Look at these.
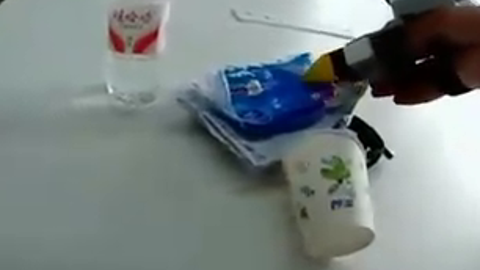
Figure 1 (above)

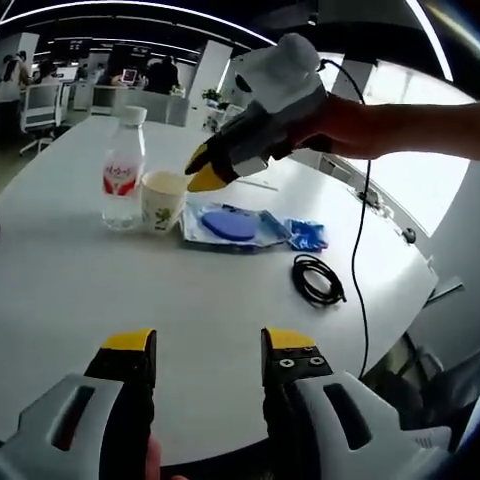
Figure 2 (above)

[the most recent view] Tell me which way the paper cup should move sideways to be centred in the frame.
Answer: right
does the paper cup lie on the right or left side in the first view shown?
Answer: right
